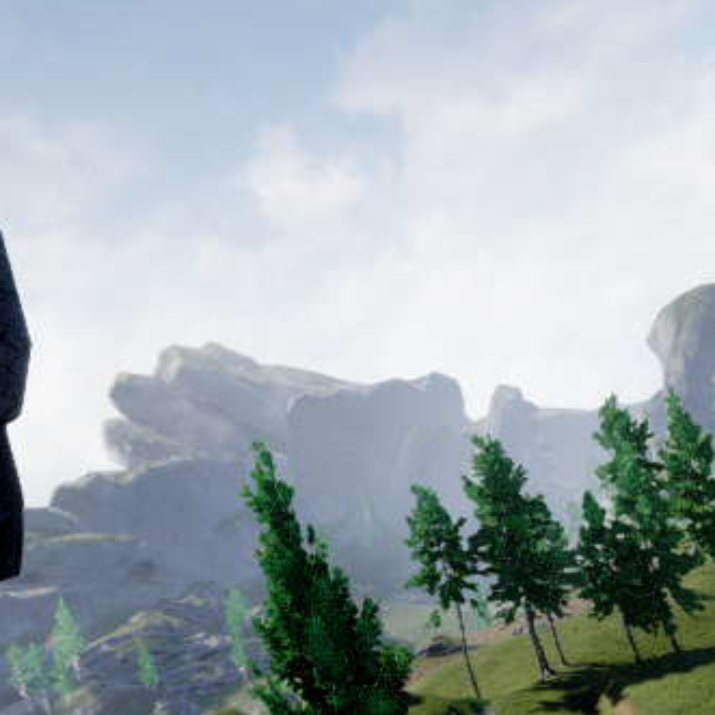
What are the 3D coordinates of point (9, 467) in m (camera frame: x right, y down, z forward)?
(-3.16, 1.02, 6.12)

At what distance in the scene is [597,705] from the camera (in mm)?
32200

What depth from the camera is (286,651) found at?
937 centimetres

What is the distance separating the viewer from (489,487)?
3749 cm

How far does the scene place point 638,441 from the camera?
44.2 metres

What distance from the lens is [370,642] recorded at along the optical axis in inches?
367

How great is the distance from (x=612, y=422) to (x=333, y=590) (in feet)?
131

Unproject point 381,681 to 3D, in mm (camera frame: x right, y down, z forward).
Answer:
(333, 4794, 9933)

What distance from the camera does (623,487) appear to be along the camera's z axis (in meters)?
35.3

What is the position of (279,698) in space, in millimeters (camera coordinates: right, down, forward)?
(-1060, 4620, 9041)

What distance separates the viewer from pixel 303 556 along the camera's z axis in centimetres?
974

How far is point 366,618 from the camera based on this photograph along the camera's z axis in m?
9.19

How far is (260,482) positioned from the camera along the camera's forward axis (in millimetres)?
9973
